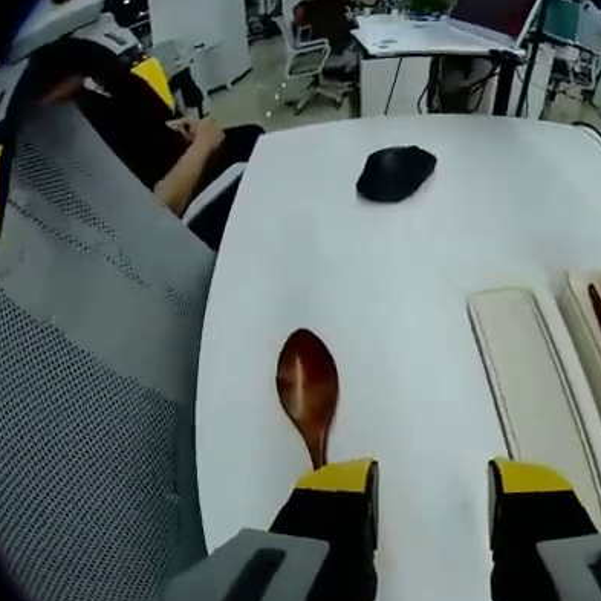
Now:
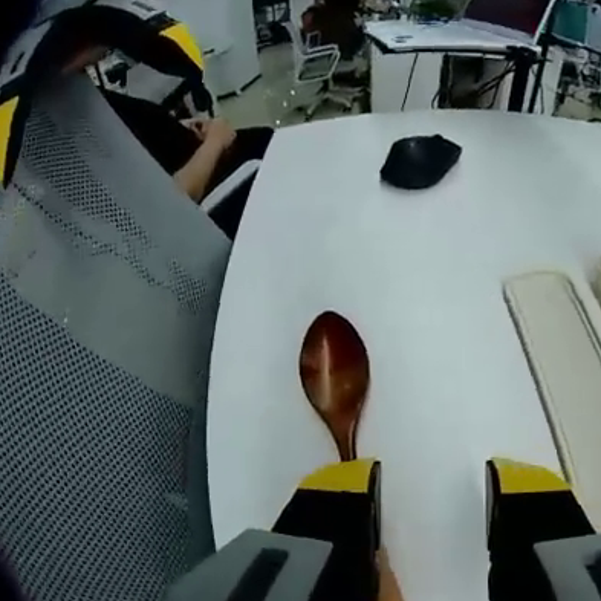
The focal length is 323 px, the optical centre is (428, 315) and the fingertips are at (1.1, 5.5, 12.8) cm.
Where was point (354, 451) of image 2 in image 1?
[324, 457]
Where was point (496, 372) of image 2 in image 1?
[456, 386]
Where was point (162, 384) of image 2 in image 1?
[152, 381]
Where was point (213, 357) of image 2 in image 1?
[200, 365]
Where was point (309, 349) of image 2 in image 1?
[285, 364]
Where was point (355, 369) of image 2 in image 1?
[326, 383]
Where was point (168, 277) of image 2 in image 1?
[156, 281]
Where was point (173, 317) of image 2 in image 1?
[161, 316]
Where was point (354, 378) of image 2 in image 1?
[324, 392]
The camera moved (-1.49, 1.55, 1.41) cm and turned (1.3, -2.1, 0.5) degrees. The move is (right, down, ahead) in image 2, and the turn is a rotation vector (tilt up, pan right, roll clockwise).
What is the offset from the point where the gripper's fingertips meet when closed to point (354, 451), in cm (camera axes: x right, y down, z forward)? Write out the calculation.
Match in image 1: (324, 457)
Lens distortion: too large to triangulate
Estimated depth ≈ 15.3 cm
Right of the camera ≈ -3.8 cm
Down from the camera ≈ 7.0 cm
From the fingertips = (right, down, depth) − fingertips = (-3.8, 7.0, 15.3) − (1.1, 5.5, 12.8) = (-4.9, 1.5, 2.5) cm
If I closed now, would that point be between the fingertips? no
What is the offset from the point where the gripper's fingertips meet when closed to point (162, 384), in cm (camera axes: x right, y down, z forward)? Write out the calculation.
Match in image 1: (152, 381)
Lens distortion: too large to triangulate
Estimated depth ≈ 15.7 cm
Right of the camera ≈ -17.6 cm
Down from the camera ≈ 4.6 cm
From the fingertips = (right, down, depth) − fingertips = (-17.6, 4.6, 15.7) − (1.1, 5.5, 12.8) = (-18.7, -0.9, 2.9) cm
If I closed now, would that point be between the fingertips? no
